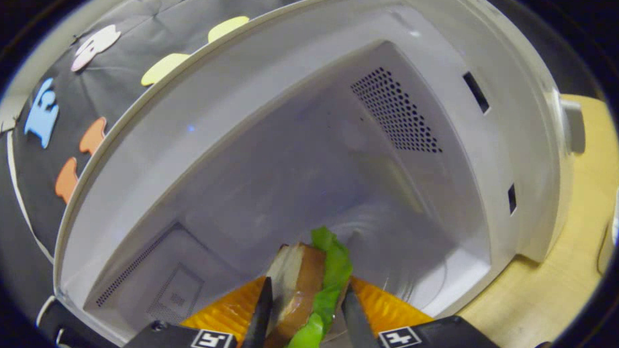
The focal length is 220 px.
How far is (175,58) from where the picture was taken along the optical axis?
441mm

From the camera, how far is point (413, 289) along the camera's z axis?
0.516 ft

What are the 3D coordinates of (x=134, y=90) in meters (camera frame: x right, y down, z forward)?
(-0.483, -0.292, 0.414)

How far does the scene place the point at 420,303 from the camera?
0.458 ft

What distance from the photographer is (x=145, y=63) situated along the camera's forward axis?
41.5 cm

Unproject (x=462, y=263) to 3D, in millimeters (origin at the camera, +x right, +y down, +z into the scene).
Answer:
(143, 87, 143)

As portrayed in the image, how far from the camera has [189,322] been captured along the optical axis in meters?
0.060

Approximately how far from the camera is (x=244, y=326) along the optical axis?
67mm

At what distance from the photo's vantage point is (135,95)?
1.364 feet

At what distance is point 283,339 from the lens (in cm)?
7.6

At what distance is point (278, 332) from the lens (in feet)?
0.254

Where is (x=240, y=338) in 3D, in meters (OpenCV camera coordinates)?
(-0.026, 0.072, 0.057)
